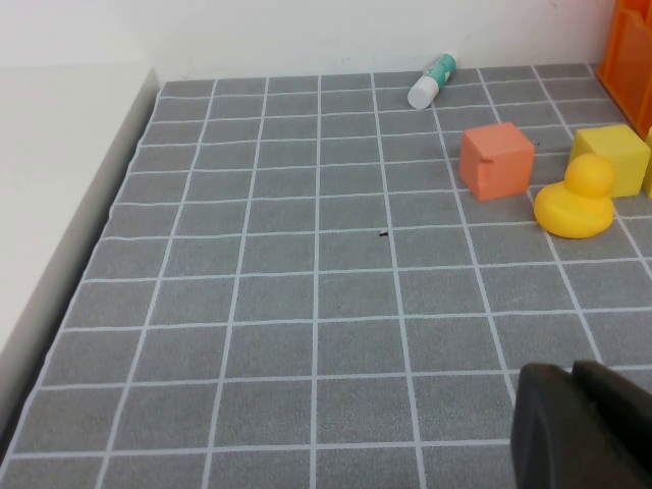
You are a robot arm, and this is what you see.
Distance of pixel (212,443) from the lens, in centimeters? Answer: 28.9 cm
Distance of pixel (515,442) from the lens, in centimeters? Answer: 11.3 cm
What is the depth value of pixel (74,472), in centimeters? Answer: 28.3 cm
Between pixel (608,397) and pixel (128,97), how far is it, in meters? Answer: 0.524 m
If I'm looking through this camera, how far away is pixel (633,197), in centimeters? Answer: 40.9 cm
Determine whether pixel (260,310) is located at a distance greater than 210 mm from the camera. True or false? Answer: True
